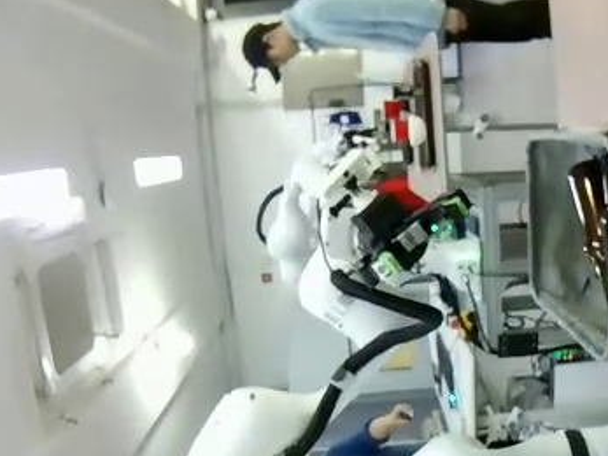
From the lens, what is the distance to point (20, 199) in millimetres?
2704

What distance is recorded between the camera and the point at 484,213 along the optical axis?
2219 millimetres

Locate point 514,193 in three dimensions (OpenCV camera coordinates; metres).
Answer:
(0.772, -0.138, 2.279)

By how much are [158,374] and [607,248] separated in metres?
3.812

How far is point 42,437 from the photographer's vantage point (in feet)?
8.302

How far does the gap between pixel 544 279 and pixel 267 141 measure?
18.311 ft

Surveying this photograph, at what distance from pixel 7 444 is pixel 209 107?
177.63 inches

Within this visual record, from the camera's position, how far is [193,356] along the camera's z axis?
487.2cm

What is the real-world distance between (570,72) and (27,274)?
8.130 feet

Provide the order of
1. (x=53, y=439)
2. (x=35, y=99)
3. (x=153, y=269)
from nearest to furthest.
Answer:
(x=53, y=439) → (x=35, y=99) → (x=153, y=269)

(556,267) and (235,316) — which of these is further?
(235,316)

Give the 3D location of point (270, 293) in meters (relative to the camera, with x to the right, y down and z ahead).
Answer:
(-0.335, 0.641, 6.284)

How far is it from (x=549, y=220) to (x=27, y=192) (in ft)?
8.370

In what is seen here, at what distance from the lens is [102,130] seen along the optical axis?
3736mm

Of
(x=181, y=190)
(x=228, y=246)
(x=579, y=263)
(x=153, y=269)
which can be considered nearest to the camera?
(x=579, y=263)

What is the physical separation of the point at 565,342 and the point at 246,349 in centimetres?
438.8

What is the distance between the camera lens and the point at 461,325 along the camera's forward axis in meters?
2.449

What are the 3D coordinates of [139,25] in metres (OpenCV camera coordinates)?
(-1.251, -1.531, 4.568)

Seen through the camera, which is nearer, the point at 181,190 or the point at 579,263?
the point at 579,263

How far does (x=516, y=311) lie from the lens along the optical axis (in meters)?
2.334

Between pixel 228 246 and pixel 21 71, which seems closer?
pixel 21 71

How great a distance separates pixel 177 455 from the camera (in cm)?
414.8

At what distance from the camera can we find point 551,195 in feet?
2.520
